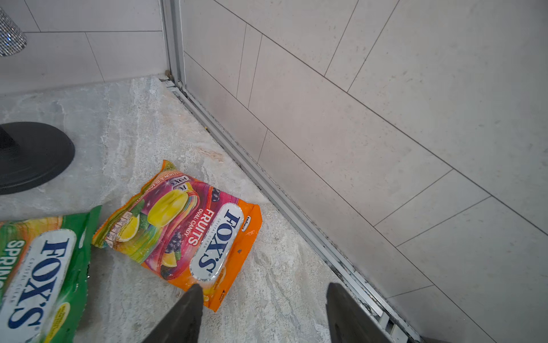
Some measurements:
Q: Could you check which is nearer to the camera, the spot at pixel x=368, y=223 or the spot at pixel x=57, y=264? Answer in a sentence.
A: Comparing how far the spot at pixel x=368, y=223 and the spot at pixel x=57, y=264 are from the camera, the nearer is the spot at pixel x=57, y=264.
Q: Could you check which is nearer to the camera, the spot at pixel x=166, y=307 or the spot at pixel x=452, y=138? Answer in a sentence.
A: Comparing how far the spot at pixel x=166, y=307 and the spot at pixel x=452, y=138 are from the camera, the nearer is the spot at pixel x=452, y=138.
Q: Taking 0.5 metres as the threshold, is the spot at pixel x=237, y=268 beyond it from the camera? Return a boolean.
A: False
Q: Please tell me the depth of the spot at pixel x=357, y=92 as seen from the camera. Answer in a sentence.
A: The camera is separated from the spot at pixel x=357, y=92 by 0.214 metres.
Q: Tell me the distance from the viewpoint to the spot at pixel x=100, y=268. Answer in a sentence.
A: Along the camera's viewing axis, the spot at pixel x=100, y=268 is 0.212 metres out.
